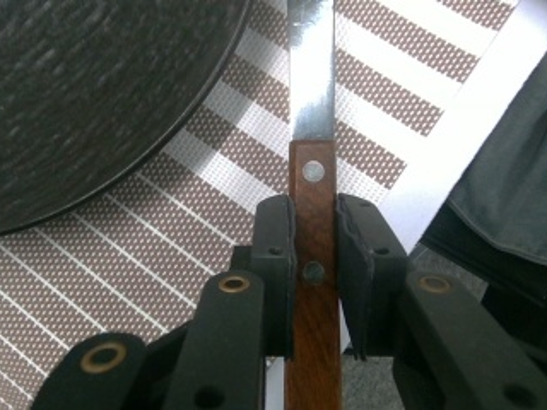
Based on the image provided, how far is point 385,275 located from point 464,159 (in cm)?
7.7

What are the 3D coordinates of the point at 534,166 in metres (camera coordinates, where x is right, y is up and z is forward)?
(0.177, 0.026, 0.249)

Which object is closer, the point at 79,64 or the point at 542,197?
the point at 79,64

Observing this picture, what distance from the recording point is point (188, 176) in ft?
0.44

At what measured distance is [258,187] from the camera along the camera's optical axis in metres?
0.13

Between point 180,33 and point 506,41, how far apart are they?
113 millimetres

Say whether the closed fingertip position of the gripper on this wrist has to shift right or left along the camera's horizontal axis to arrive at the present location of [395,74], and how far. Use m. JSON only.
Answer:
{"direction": "right", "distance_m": 0.033}

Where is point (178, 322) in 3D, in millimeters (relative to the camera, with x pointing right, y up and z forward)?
(-33, -41, 130)

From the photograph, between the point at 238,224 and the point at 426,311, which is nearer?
the point at 426,311

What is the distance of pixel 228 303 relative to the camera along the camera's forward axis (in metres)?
0.07

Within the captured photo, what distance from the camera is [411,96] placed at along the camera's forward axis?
13.1 centimetres

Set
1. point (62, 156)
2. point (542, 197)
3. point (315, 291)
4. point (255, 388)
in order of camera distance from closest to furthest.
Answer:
point (255, 388) → point (315, 291) → point (62, 156) → point (542, 197)

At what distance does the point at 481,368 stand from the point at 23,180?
13.3 cm

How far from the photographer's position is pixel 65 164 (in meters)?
0.12

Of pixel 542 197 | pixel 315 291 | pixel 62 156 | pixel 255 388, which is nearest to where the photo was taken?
pixel 255 388

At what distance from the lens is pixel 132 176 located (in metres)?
0.14

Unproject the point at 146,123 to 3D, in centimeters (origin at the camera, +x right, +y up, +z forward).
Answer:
(-4.0, 2.5, 11.6)

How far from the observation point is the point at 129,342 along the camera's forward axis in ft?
0.20

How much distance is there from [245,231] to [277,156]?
0.095ft

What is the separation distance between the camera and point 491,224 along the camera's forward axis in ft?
0.92

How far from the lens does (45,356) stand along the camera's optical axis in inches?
5.19

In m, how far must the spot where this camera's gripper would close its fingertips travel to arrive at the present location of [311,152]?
0.03

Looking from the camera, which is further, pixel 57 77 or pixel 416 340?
pixel 57 77

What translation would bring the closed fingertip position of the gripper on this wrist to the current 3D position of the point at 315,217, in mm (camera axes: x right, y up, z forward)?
(0, 4, -19)

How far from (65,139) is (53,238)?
0.125 feet

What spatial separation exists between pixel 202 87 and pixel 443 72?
0.08 m

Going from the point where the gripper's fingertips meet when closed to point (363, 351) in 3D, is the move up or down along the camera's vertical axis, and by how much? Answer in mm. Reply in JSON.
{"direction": "down", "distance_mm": 23}
